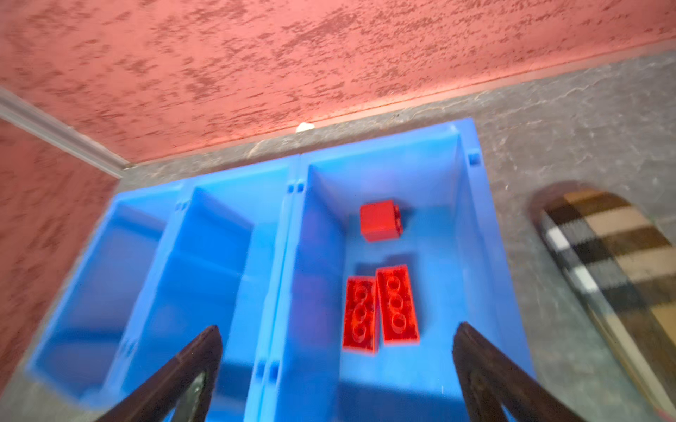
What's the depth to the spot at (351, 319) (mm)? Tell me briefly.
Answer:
237 millimetres.
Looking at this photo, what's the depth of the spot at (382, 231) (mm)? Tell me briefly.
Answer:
Roughly 260 millimetres.
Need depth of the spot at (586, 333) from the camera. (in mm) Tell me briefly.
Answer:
191 millimetres or so.
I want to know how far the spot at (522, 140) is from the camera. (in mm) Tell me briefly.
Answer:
Approximately 274 millimetres.
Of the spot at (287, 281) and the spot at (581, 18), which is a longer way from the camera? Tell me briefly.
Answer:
The spot at (581, 18).
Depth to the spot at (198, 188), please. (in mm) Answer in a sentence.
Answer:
The camera is 282 millimetres from the spot at (198, 188).
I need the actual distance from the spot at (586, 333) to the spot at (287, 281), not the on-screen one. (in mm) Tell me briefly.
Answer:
Roughly 242 millimetres in a straight line.
